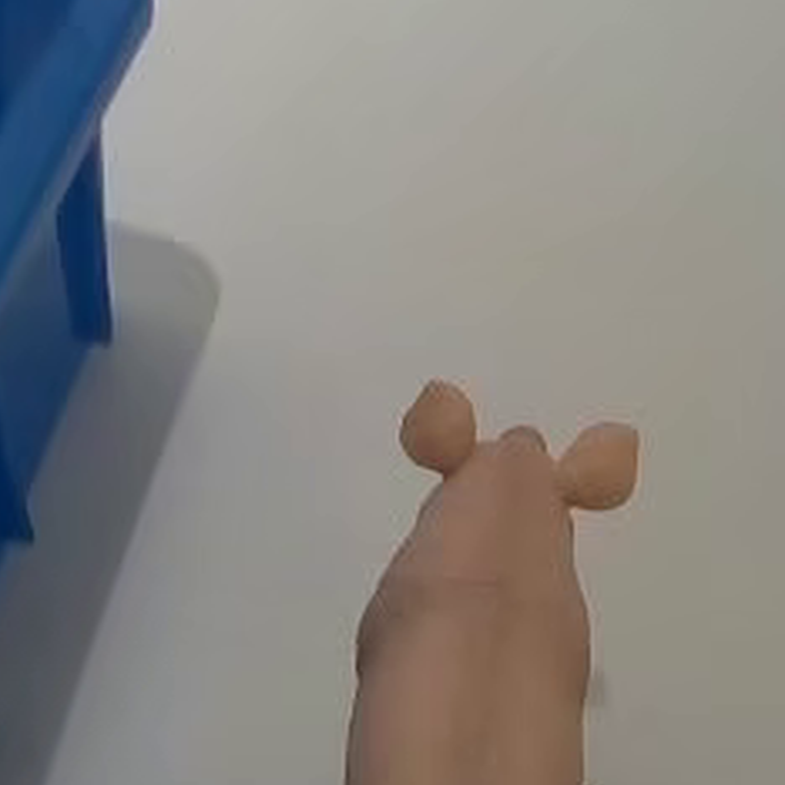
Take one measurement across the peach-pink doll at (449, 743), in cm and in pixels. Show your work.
Actual size: about 2.7 cm
Edges: (351, 725), (581, 769)
Size in the image = sqrt((581 - 351)^2 + (769 - 725)^2) = 234 px
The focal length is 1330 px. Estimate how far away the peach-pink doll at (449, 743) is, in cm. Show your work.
Depth = focal length * actual size / size in the image = 1330 * 2.7 / 234 = 15.3 cm
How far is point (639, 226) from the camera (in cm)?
29.1
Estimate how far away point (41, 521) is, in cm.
23.0
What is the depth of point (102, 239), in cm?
23.2
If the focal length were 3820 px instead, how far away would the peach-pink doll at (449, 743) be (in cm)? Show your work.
Depth = focal length * actual size / size in the image = 3820 * 2.7 / 234 = 44.1 cm
